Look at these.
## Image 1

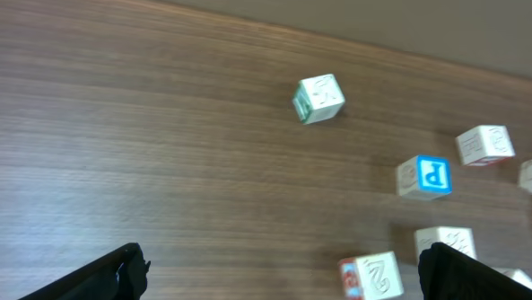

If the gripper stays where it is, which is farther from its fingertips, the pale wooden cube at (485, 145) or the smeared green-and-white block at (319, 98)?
pale wooden cube
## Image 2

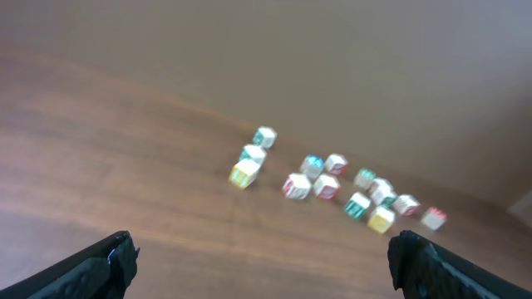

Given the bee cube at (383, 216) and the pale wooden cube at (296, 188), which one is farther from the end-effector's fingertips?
bee cube
